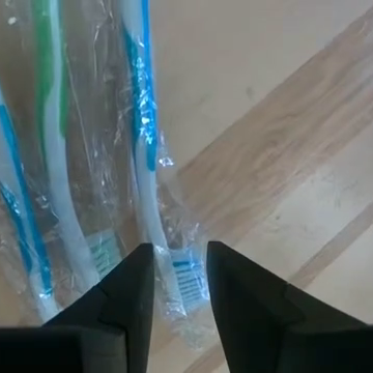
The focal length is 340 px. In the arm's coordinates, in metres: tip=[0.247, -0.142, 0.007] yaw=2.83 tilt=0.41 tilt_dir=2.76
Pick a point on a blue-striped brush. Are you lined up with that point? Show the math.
Blue-striped brush: pixel (142, 123)
Where the gripper would land: (162, 227)
Error right in the image ~ -0.007 m
Error up in the image ~ 0.038 m
Image right, in the arm's axes = (cos(yaw), sin(yaw)) = (cos(2.83), sin(2.83)) = (-0.952, 0.307)
Image up, in the arm's axes = (-sin(yaw), cos(yaw)) = (-0.307, -0.952)
Move = error right * image right + error up * image up = -0.007 * (-0.952, 0.307) + 0.038 * (-0.307, -0.952) = (-0.005, -0.038) m
Goal = tip + move = (0.247, -0.142) + (-0.005, -0.038) = (0.242, -0.180) m
Distance to move = sqrt((-0.005)**2 + (-0.038)**2) = 0.038 m
Lined up (within 0.02 m)? 0.038 >= 0.02, so no
